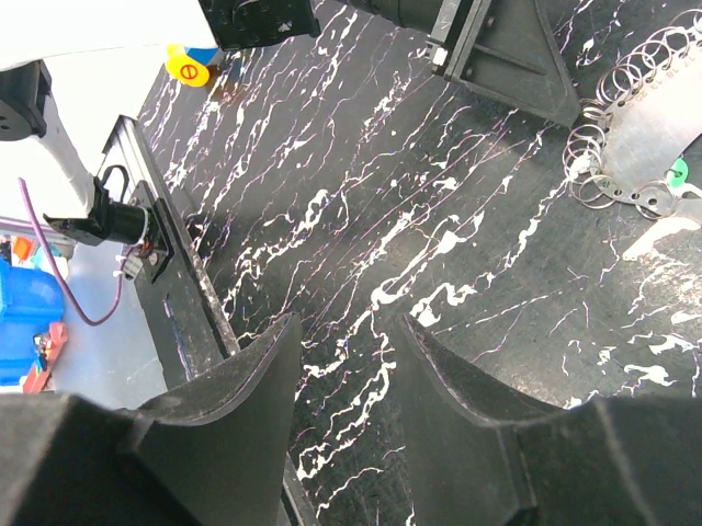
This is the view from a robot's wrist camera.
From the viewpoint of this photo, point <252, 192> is 52 cm away.
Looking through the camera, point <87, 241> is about 62 cm away.
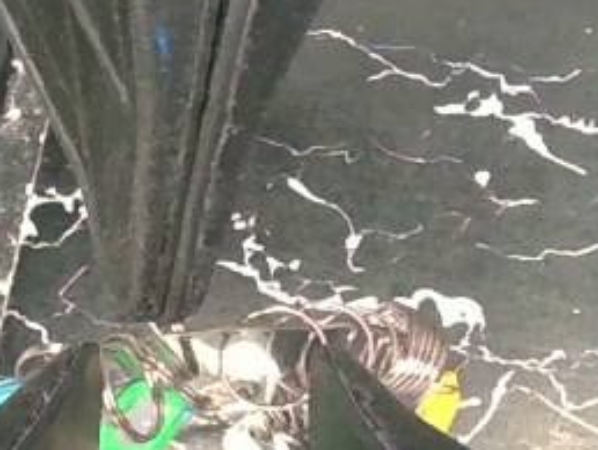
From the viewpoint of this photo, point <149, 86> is 13 cm away.
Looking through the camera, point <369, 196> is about 38 cm away.
